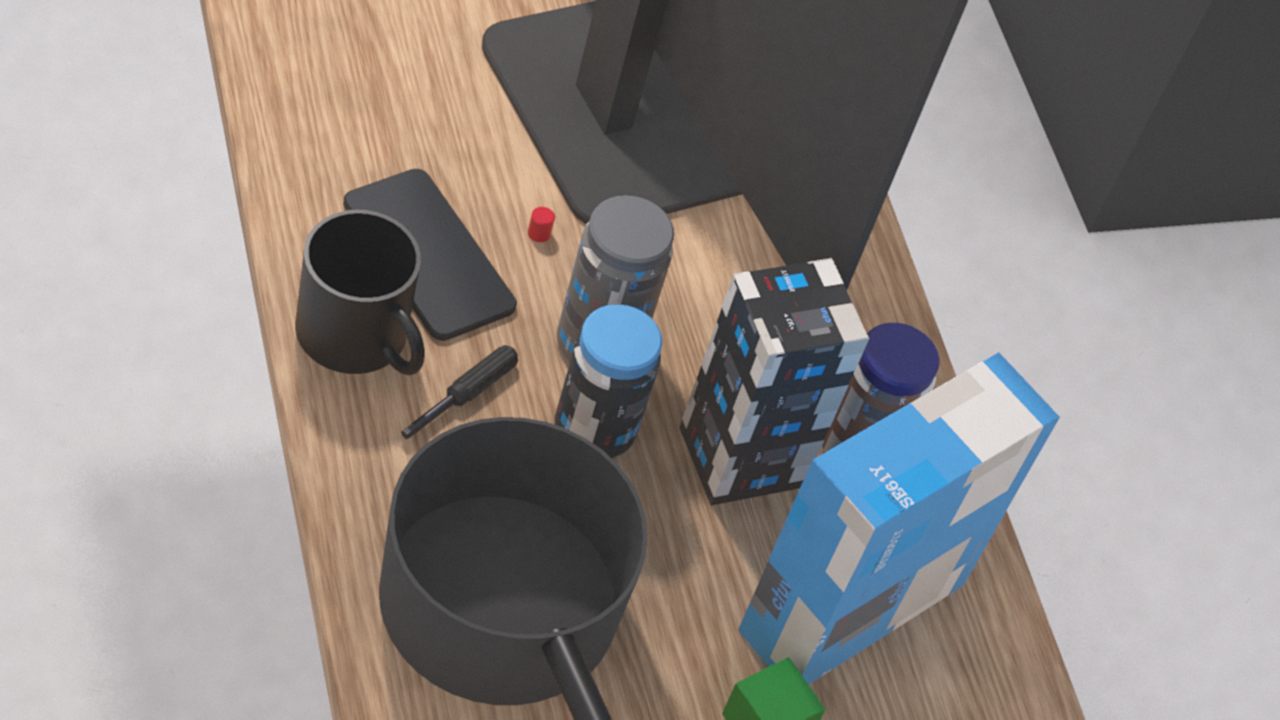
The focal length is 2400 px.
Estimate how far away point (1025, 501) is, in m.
2.867
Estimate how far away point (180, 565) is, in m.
2.603
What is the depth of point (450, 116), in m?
1.889
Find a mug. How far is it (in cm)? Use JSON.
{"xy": [359, 271], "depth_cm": 175.7}
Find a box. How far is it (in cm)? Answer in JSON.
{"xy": [771, 380], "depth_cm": 159.8}
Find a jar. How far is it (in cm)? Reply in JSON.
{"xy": [610, 377], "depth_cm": 164.1}
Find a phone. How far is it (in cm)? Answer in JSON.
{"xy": [447, 252], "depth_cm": 179.7}
